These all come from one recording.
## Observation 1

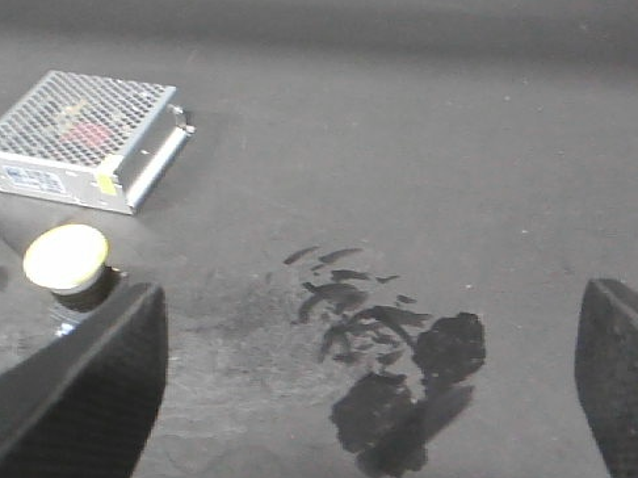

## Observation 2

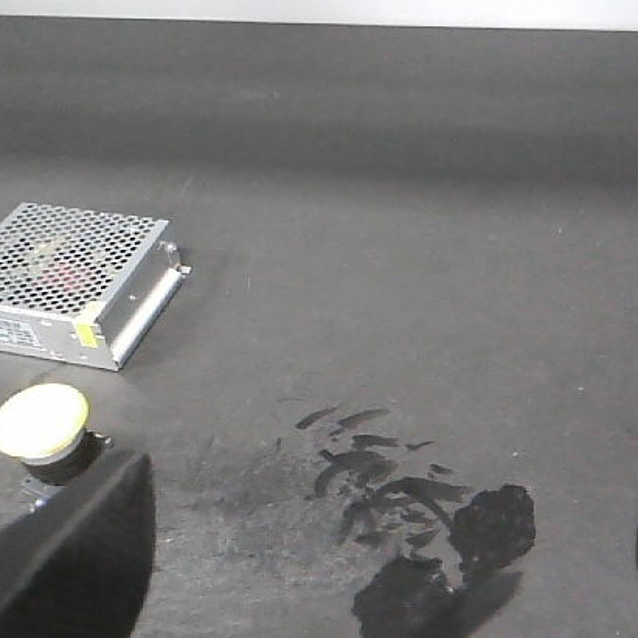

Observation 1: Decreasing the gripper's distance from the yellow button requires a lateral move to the left.
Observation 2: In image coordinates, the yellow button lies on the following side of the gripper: left.
